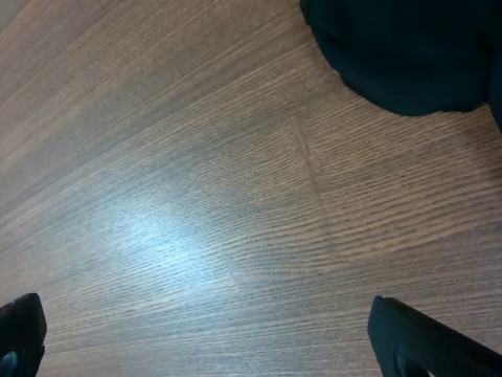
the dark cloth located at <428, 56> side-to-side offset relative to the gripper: 107 mm right.
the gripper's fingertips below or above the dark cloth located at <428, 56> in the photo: Below.
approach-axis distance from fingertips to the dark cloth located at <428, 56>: 111 mm.
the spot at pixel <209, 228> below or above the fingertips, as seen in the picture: Above.
